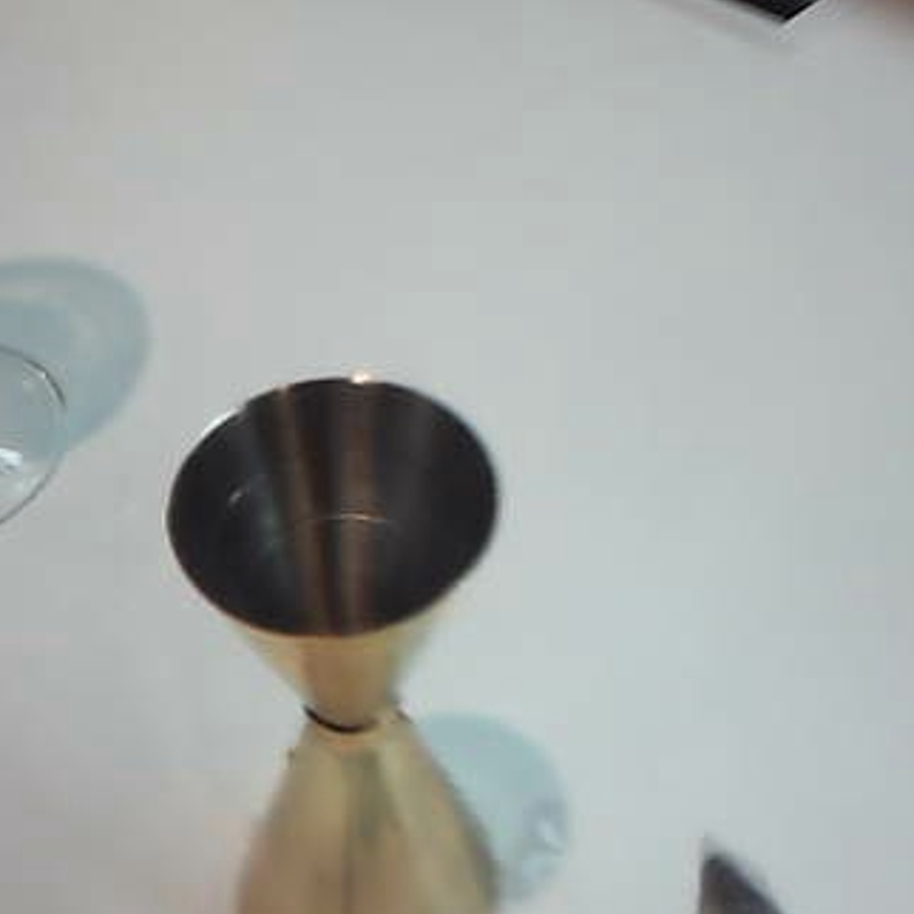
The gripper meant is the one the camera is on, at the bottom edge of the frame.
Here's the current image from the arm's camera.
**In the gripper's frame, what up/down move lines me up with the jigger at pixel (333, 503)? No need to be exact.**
It's 3 centimetres down in the gripper's frame.

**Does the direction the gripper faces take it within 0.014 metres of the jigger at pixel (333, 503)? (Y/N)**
N

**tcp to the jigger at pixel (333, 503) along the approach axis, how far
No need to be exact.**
It's 8 centimetres.

